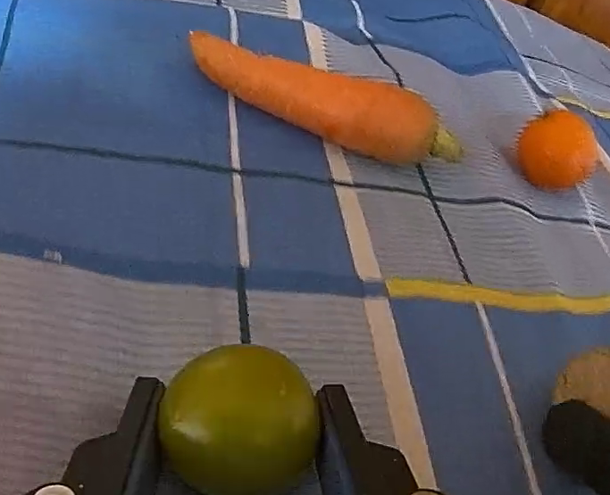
> I want to know how far the spot at pixel x=558, y=268 is from the camera.
Options: 415 mm | 207 mm | 103 mm | 52 mm
207 mm
> I want to know how far the spot at pixel x=105, y=157 is from the camera.
Options: 172 mm | 327 mm
172 mm
> I want to know how far the spot at pixel x=360, y=157 is from the camera.
Options: 216 mm | 334 mm
216 mm
> I want to know how far the spot at pixel x=440, y=253 is from the camera.
Options: 82 mm | 125 mm | 190 mm | 54 mm
190 mm
> I want to know how far the spot at pixel x=91, y=70 is from the camera.
Options: 194 mm | 102 mm
194 mm
> I want to know how far the spot at pixel x=216, y=200 is from the camera.
Options: 175 mm | 56 mm | 32 mm | 99 mm
175 mm
> What's the depth of the spot at pixel x=338, y=92 in this frame?
Options: 445 mm | 202 mm | 300 mm | 137 mm
202 mm
